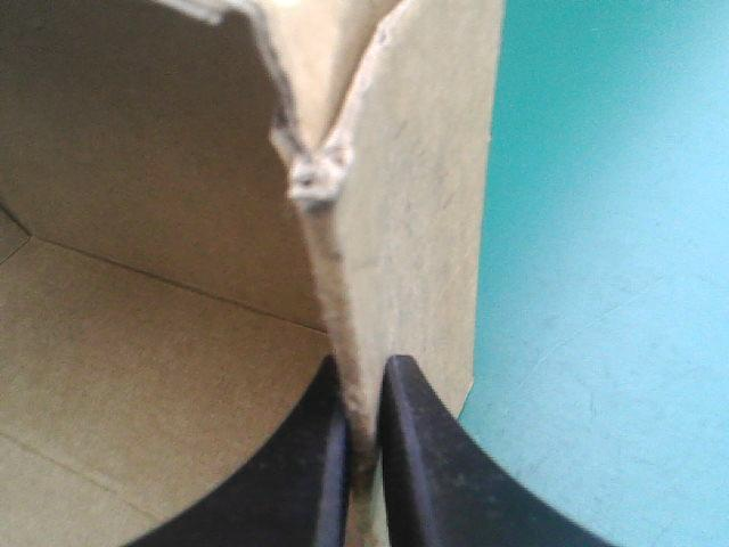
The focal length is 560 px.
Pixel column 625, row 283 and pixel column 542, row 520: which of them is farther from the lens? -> Pixel column 625, row 283
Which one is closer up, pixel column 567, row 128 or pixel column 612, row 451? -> Pixel column 612, row 451
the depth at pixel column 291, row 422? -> 3.5 inches
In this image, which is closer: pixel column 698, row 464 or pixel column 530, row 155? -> Pixel column 698, row 464
